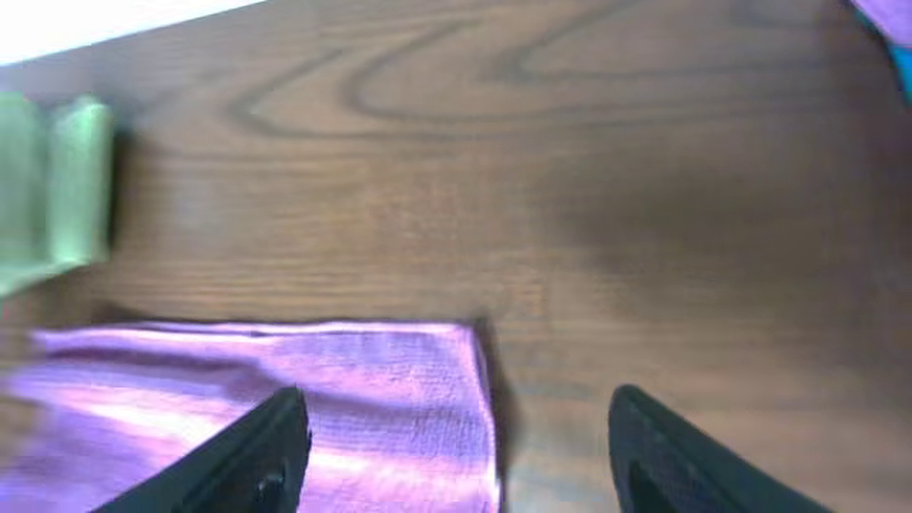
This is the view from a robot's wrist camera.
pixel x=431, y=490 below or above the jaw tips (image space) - Below.
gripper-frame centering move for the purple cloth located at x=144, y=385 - Left 7.1 in; down 4.3 in.
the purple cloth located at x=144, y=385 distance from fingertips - 9.9 in.
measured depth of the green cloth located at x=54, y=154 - 12.6 in.
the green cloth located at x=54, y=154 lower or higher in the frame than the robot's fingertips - Higher.
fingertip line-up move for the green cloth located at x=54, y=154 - Left 11.0 in; up 0.1 in.
